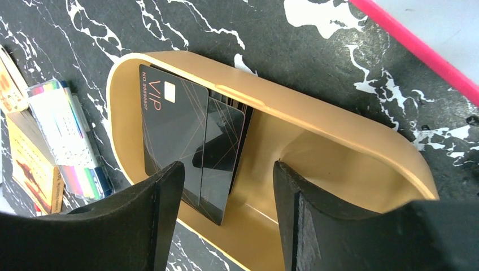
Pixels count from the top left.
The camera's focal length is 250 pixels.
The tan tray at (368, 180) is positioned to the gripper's right.
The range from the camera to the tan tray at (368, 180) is 13 centimeters.
